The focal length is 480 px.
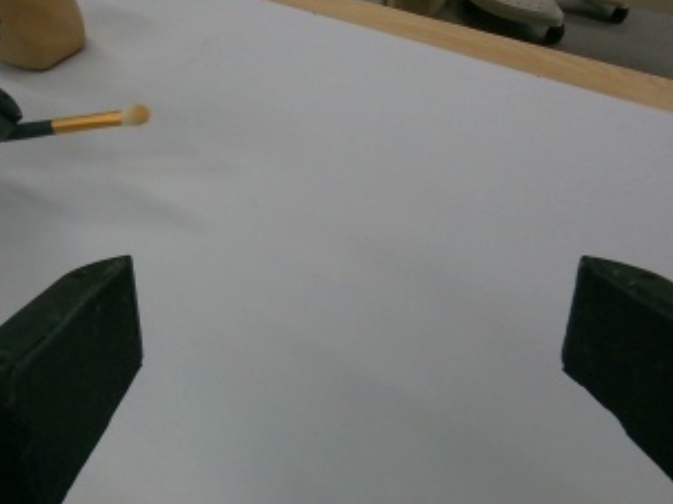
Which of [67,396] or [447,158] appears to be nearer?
[67,396]

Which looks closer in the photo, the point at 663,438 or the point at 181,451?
the point at 663,438

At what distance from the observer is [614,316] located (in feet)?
0.285

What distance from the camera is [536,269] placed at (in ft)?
0.810

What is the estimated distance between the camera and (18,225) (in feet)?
0.817

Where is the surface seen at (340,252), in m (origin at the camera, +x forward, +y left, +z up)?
(0.248, -0.002, 0.000)

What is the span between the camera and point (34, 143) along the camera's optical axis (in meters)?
0.296

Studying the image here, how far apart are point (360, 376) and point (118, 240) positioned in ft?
0.467

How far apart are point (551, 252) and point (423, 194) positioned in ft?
0.243

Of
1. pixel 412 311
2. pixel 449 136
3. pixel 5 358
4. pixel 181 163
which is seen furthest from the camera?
pixel 449 136

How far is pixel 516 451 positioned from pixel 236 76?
0.304m

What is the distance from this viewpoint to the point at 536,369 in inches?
8.29

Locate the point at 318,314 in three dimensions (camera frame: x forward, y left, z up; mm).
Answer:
(223, 8, -29)

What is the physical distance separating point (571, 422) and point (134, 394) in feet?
0.574

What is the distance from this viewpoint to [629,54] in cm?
167.4

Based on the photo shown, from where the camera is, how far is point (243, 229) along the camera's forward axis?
0.836 feet

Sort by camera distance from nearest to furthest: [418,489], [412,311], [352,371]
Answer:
[418,489] < [352,371] < [412,311]

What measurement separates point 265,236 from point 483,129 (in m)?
0.168

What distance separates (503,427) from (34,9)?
38.9 centimetres

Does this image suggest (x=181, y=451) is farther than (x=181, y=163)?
No

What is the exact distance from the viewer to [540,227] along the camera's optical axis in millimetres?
266

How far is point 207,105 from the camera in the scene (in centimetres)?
33.1

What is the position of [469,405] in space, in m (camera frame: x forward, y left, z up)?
(0.198, -0.053, -0.062)
